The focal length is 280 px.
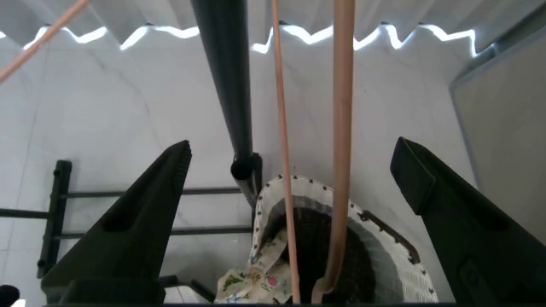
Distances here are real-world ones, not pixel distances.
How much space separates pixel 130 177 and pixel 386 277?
0.913m

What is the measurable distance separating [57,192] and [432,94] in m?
1.500

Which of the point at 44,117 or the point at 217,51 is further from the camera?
the point at 44,117

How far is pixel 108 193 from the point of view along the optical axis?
99.6cm

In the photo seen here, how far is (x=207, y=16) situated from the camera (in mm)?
106

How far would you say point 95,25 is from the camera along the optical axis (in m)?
1.061

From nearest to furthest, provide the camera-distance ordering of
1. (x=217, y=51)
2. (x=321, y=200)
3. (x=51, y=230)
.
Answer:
(x=217, y=51), (x=321, y=200), (x=51, y=230)

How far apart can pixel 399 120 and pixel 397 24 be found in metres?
0.396

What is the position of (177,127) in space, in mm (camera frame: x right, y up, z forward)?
(-366, 93, 1073)

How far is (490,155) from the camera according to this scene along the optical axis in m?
1.026

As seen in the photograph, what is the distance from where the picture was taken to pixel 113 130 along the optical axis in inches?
41.56

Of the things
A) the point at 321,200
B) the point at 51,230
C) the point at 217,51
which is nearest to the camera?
the point at 217,51

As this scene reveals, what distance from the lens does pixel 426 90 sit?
1162 mm

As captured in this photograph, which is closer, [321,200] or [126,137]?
[321,200]

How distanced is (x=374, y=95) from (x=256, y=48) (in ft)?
1.725

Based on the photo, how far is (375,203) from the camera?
3.407 ft

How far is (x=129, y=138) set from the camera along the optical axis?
1053 mm

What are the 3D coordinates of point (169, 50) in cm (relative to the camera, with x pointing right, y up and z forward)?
(-41.4, 40.6, 110.9)

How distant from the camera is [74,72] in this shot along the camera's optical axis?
1087 millimetres

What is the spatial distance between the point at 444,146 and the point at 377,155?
0.289 m

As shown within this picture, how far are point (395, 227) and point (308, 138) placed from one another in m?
0.464

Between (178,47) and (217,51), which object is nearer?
(217,51)

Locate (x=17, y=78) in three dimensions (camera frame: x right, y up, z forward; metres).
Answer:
(-1.007, 0.285, 1.076)
